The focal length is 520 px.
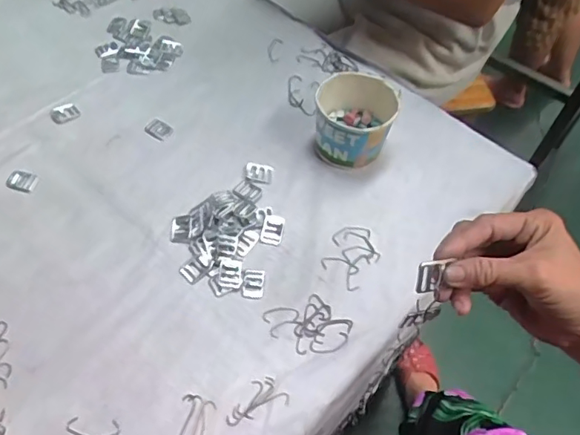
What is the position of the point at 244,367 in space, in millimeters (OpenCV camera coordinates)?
(-42, 138, 483)

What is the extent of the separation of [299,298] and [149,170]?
0.762ft

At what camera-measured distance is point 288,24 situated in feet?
2.39

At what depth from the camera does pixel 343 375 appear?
19.00 inches

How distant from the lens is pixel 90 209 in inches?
22.47

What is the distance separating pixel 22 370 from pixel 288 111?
41.2 cm

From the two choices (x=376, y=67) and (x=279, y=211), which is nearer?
(x=279, y=211)

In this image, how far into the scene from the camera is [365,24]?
0.81 metres

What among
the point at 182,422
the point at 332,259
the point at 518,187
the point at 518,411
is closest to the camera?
the point at 182,422

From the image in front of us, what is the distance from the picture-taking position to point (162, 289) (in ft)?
1.72

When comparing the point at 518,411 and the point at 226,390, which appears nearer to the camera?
the point at 226,390

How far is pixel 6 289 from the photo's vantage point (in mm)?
515

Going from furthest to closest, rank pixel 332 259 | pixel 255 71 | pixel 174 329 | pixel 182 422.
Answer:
pixel 255 71 → pixel 332 259 → pixel 174 329 → pixel 182 422

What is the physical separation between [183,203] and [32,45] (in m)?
0.34

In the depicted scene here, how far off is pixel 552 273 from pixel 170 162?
43.1cm

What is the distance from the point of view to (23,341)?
48.6cm

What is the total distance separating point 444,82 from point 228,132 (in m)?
0.44

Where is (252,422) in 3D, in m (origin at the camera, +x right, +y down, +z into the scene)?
(-0.033, 0.178, 0.457)

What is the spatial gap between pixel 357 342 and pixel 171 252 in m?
0.21

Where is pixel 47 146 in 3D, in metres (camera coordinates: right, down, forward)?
(-0.285, -0.083, 0.619)

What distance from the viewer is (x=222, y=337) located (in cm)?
50.0

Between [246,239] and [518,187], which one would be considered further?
[518,187]

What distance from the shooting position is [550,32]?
7.333 feet
